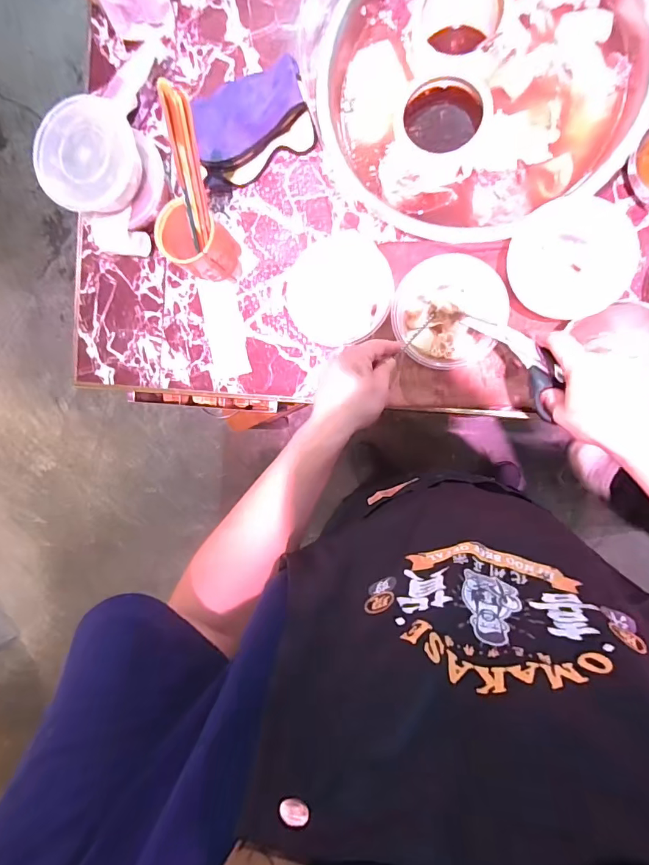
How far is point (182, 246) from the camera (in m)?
0.57
